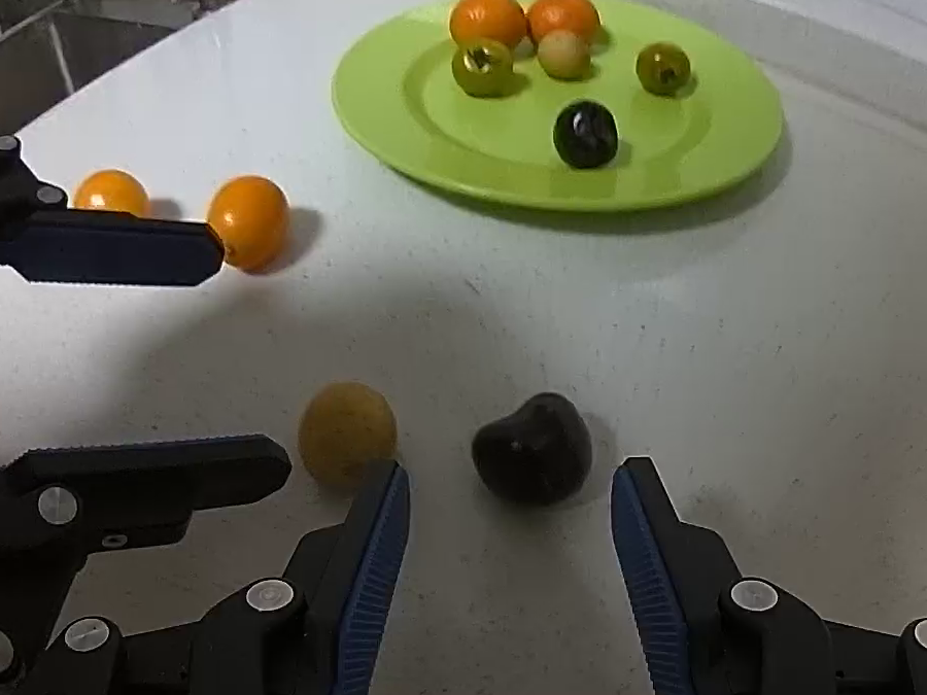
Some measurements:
If a lamp at the camera lit two equally pale objects, which would get more light, the dark fruit at 533,447 or the pale round fruit at 565,54? Answer: The dark fruit
By the rule that equal-sized things look smaller with distance, which of two equal-sized objects at these positions would seem largest, the dark fruit at 533,447 or the pale round fruit at 565,54? Answer: The dark fruit
If you faced the camera, which of your ears, right or left, would be nearer to the plate at 718,174? Answer: Left
